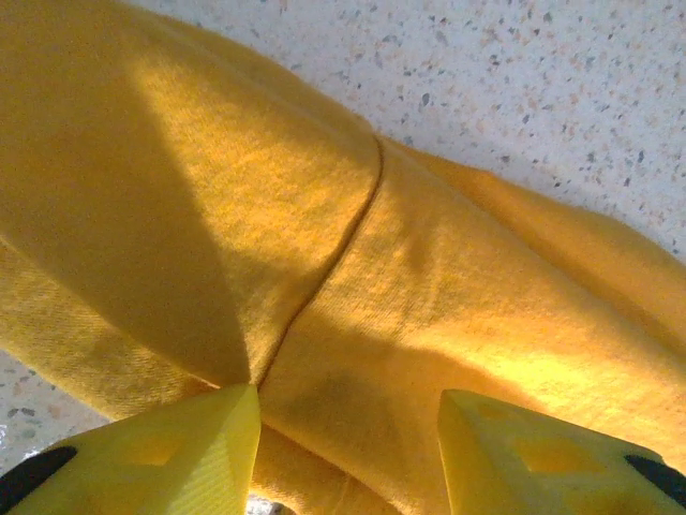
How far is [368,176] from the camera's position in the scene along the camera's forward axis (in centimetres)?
10.1

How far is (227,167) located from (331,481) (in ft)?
0.284

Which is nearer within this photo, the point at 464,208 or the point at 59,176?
the point at 59,176

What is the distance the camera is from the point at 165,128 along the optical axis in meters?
0.089

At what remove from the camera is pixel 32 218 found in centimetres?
8.4

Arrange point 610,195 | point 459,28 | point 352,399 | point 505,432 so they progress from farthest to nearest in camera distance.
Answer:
point 610,195 → point 459,28 → point 352,399 → point 505,432

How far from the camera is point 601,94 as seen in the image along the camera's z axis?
0.501 feet

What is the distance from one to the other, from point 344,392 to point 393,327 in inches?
0.82

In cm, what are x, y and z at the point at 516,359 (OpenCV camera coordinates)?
(4.9, 2.9, 11.8)

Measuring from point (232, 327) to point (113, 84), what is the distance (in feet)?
0.189

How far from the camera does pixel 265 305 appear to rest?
9.9 cm

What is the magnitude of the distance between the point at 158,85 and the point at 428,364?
94mm

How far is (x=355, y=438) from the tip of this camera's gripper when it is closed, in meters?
0.021

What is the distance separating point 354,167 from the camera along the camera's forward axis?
100 mm

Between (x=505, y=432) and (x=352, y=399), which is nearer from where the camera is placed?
(x=505, y=432)

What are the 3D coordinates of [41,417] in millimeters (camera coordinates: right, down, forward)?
(-76, 41, 104)

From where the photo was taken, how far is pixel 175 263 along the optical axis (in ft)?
0.305

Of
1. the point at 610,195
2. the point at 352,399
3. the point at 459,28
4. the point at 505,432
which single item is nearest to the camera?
the point at 505,432

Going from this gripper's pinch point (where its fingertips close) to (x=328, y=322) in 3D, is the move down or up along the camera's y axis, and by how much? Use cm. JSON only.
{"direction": "up", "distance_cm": 1.8}

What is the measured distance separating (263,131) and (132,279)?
0.142 feet

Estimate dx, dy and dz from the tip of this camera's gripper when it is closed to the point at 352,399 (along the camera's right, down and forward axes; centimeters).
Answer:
(0.1, 0.3, 1.5)

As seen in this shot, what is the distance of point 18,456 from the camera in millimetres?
104

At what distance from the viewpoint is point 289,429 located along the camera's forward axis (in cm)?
10.5

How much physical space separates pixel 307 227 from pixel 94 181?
0.152 feet

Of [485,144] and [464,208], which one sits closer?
[464,208]

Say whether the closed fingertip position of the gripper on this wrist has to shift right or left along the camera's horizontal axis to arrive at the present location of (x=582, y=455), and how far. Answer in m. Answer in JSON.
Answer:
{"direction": "right", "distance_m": 0.036}

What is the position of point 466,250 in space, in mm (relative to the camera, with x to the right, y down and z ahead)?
(32, -2, 109)
